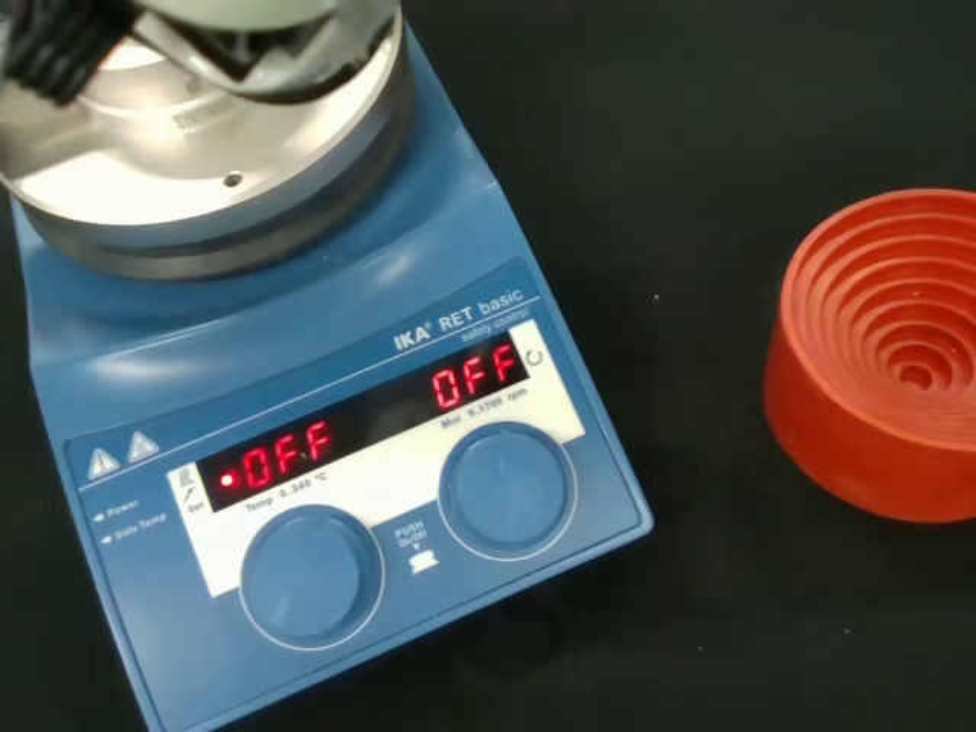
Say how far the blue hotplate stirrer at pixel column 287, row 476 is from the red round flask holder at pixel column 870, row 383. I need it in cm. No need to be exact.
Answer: approximately 18 centimetres
